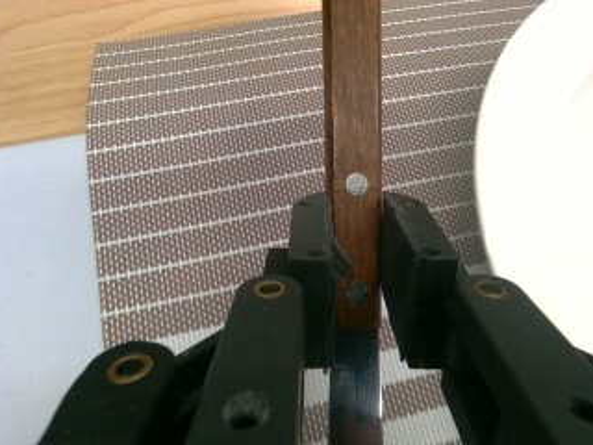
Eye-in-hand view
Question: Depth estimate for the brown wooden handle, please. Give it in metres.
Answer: 0.094 meters.

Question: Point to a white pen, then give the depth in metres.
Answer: Not found.

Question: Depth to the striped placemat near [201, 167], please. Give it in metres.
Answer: 0.165 meters.

